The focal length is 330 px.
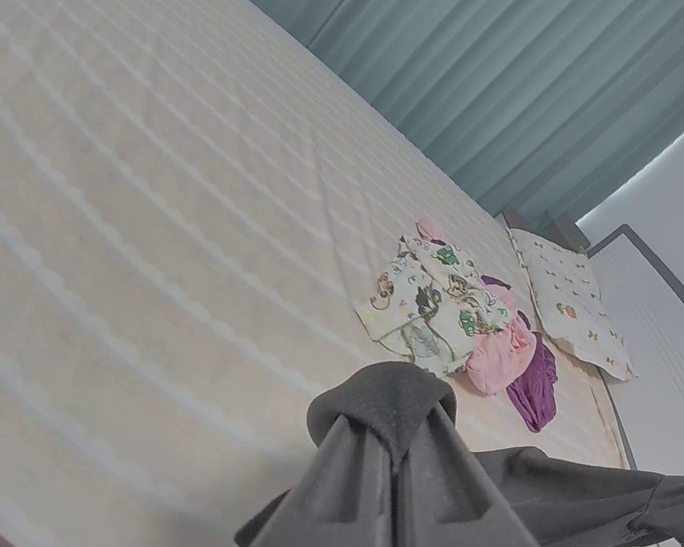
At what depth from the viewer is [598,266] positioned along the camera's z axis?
4.049ft

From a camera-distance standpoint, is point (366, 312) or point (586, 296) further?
point (586, 296)

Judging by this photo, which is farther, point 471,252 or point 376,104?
point 376,104

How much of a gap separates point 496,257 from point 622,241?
0.773m

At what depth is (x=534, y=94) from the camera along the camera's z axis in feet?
4.144

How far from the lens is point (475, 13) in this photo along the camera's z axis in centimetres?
112.3

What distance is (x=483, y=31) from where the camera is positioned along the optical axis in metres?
1.162

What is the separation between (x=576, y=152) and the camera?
136.6 centimetres

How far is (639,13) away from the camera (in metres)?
0.854

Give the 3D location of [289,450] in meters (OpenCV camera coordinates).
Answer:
(-0.051, 0.164, 0.296)

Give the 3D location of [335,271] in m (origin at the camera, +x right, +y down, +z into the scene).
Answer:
(-0.009, -0.002, 0.485)

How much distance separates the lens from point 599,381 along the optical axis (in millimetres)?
921

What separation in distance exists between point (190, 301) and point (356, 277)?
25.4 cm

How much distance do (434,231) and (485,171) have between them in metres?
1.088

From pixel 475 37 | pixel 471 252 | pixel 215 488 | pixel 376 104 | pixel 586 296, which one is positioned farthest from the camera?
pixel 376 104

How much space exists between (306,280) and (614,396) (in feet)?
3.709

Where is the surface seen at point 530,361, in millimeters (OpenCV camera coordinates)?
(354, 179, 571)

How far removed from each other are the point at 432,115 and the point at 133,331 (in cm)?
158.4

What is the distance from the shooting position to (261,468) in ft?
0.885

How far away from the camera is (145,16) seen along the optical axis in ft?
1.728

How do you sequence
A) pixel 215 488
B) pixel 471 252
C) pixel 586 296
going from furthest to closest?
pixel 586 296 → pixel 471 252 → pixel 215 488

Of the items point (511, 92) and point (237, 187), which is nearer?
point (237, 187)

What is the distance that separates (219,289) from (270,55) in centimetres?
81.3
